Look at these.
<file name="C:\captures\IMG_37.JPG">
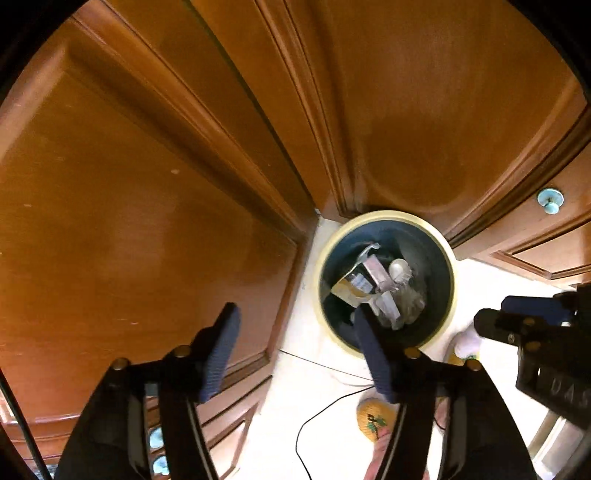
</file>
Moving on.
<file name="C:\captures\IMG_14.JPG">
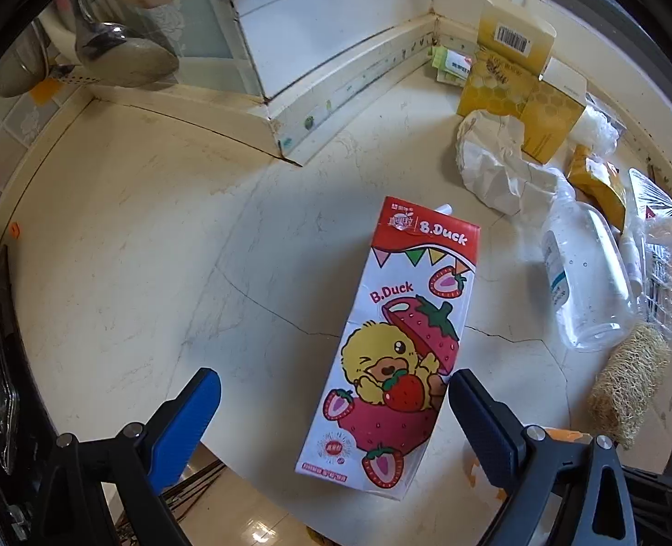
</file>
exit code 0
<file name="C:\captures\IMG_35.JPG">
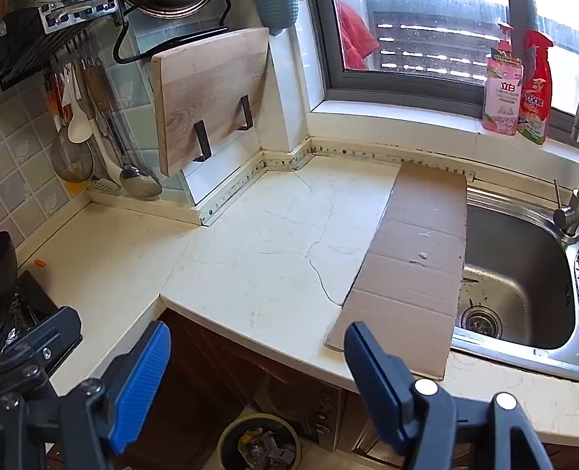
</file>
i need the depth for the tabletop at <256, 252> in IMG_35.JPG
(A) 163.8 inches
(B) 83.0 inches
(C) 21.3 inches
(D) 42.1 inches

(C)

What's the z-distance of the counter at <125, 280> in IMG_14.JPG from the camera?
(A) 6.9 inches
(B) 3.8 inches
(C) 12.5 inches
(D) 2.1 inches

(A)

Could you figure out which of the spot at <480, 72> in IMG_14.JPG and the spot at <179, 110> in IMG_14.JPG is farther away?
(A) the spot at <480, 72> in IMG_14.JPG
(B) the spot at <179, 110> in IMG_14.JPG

(B)

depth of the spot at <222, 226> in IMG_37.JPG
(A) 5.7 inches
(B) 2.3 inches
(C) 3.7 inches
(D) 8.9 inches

(D)

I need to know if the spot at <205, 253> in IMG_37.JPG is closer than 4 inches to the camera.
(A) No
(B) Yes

(A)

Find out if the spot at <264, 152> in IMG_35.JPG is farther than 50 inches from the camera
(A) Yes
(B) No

(B)

